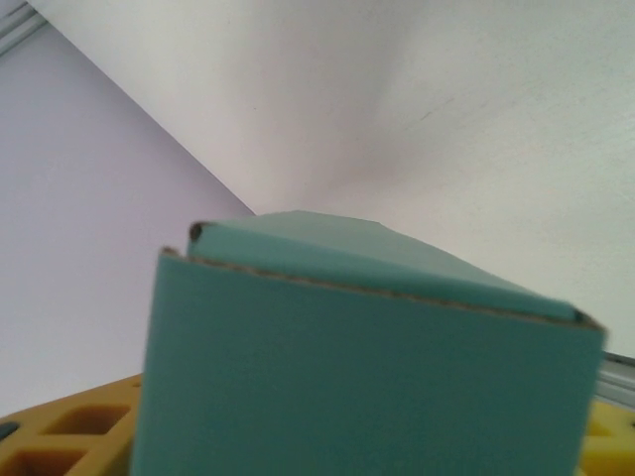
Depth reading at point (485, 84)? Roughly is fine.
0.15m
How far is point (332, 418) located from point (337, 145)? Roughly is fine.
0.25m
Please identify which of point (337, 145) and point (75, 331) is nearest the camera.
point (337, 145)
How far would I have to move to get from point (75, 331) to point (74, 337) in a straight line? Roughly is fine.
0.01m
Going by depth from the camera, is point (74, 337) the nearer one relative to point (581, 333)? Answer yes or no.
no
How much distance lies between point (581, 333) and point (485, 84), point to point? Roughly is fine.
0.14m
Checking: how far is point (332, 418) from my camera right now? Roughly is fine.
0.05m
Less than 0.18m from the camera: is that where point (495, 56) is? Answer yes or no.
yes
